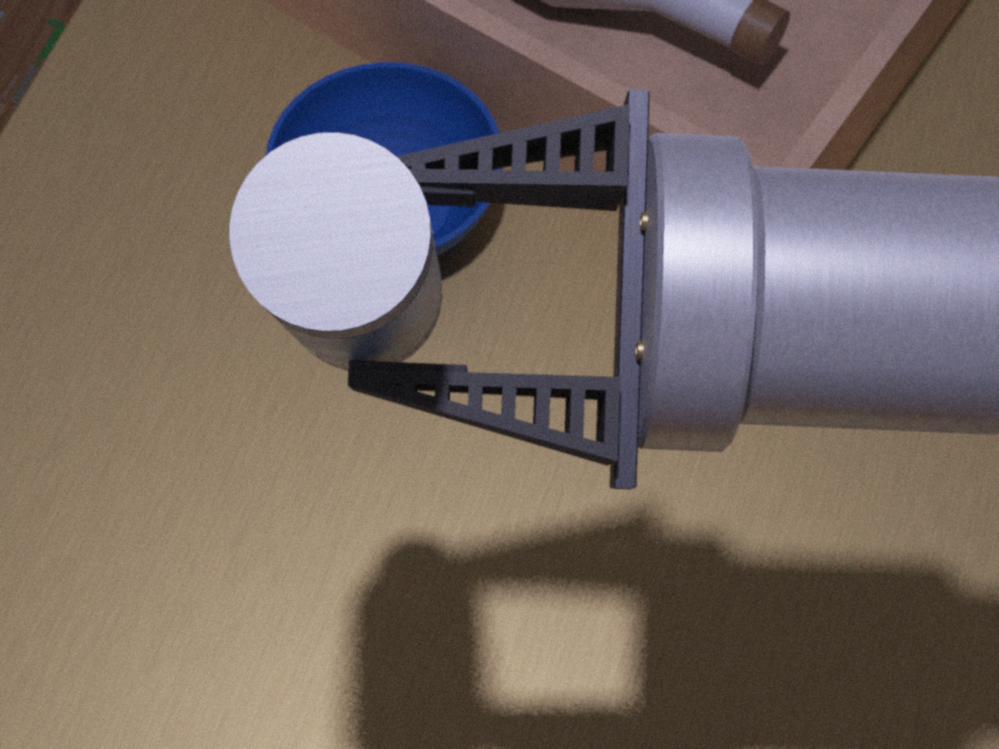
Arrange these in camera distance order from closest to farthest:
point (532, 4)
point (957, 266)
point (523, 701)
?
point (957, 266), point (523, 701), point (532, 4)

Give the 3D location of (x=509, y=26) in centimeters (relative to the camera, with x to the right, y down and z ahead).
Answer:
(0.5, -16.7, 75.6)

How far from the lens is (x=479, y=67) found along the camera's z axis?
78.0 cm

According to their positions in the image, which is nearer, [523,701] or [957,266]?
[957,266]

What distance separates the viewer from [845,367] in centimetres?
39.0

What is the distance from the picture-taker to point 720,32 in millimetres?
794

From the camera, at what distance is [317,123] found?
790 millimetres

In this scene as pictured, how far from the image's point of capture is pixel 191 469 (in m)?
0.730

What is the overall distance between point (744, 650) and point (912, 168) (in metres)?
0.276

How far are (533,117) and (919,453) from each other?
0.817 ft

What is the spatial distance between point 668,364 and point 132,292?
17.78 inches

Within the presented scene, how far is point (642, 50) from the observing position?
840 millimetres

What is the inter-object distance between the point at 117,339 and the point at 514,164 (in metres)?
0.402

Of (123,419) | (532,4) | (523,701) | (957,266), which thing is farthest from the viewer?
(532,4)

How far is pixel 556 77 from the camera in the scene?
0.746m

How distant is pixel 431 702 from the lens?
679 millimetres

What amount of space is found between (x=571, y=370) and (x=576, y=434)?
35.5 centimetres

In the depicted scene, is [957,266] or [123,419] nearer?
[957,266]

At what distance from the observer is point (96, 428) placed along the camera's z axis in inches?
29.13

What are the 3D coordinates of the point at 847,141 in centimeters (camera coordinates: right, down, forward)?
(17.0, -11.4, 76.8)

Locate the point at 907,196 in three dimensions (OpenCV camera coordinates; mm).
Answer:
(103, -45, 396)

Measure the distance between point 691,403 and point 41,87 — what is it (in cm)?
55.3

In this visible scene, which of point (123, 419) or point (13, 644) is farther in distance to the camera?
point (123, 419)
